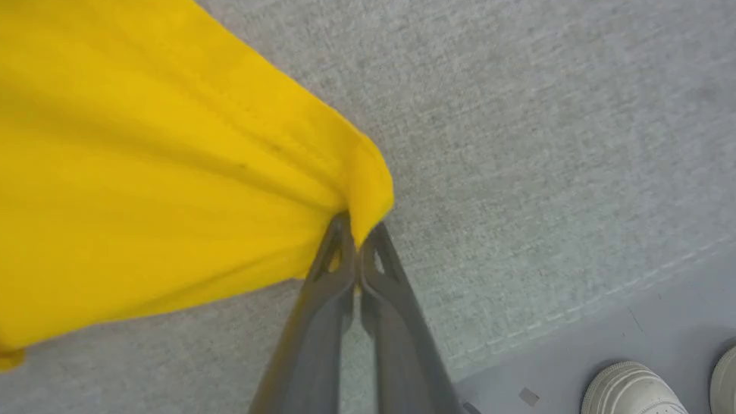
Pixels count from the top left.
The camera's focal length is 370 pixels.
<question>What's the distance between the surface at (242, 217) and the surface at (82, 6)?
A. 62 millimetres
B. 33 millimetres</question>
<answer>A</answer>
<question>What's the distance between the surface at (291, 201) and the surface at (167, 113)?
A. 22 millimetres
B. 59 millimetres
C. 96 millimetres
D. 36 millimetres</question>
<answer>D</answer>
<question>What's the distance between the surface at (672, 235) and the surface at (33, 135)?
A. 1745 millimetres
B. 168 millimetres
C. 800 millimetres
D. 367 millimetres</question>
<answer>B</answer>
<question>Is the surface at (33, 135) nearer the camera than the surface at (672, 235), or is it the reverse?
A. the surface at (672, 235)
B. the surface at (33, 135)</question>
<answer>B</answer>
